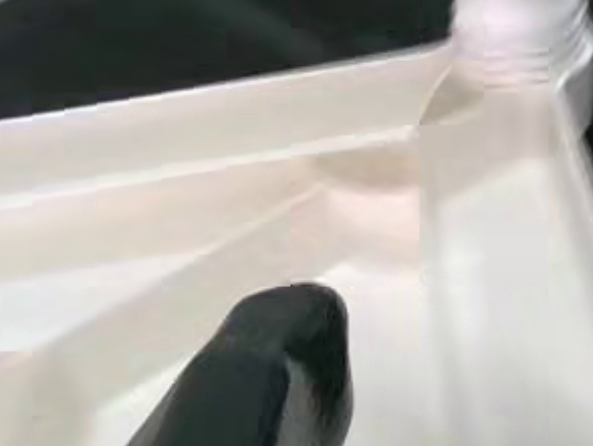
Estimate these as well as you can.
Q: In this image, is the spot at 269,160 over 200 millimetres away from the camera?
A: Yes.
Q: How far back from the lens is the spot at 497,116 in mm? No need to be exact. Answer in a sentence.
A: The camera is separated from the spot at 497,116 by 235 millimetres.
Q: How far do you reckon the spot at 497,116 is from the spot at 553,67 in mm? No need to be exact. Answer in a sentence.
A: Taking depth into account, the spot at 497,116 and the spot at 553,67 are 21 millimetres apart.
